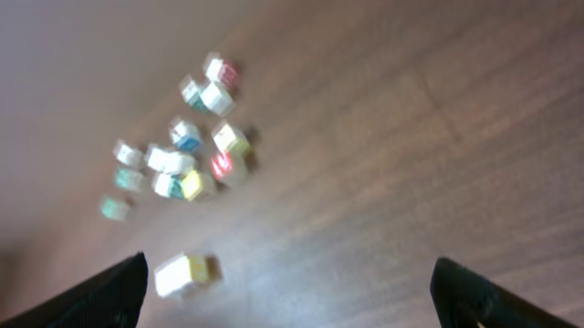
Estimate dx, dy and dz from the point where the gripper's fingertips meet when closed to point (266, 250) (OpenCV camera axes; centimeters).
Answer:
(-2.4, 6.1, 23.2)

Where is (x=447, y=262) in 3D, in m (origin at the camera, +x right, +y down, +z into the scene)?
(0.047, 0.030, 0.088)

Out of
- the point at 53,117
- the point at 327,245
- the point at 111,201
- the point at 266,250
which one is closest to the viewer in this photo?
the point at 327,245

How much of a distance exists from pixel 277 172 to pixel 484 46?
0.239m

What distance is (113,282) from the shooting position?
0.077 meters

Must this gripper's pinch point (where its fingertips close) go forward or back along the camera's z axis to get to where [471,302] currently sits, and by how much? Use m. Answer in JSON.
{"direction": "back", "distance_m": 0.020}

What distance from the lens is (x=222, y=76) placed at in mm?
444

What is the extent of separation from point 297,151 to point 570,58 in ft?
0.813

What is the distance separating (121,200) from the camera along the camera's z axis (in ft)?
1.798

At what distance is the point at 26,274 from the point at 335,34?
87.6 centimetres

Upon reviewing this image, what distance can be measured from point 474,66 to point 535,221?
0.140 metres

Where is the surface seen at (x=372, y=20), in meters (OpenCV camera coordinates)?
(0.098, -0.167, 0.343)

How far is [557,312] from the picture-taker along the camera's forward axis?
18.6 centimetres

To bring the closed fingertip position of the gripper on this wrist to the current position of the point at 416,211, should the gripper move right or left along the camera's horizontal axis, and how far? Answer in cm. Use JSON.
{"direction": "right", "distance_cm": 10.9}

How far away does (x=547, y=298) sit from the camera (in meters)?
0.190

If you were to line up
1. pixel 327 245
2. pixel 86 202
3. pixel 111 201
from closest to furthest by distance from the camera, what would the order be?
pixel 327 245, pixel 111 201, pixel 86 202

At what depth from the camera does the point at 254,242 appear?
340 mm

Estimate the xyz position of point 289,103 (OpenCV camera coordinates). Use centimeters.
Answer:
(0.1, -7.6, 37.8)

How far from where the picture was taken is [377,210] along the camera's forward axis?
10.68 inches

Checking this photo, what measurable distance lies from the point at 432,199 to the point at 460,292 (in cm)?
18.4

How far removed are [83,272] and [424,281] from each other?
599 mm

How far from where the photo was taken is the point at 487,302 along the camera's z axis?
69 mm

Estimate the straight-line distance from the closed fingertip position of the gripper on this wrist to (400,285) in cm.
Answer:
18.5

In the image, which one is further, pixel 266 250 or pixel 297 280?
pixel 266 250

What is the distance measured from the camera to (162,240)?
17.33 inches

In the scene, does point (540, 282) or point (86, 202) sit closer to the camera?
point (540, 282)

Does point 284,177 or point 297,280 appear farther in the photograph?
point 284,177
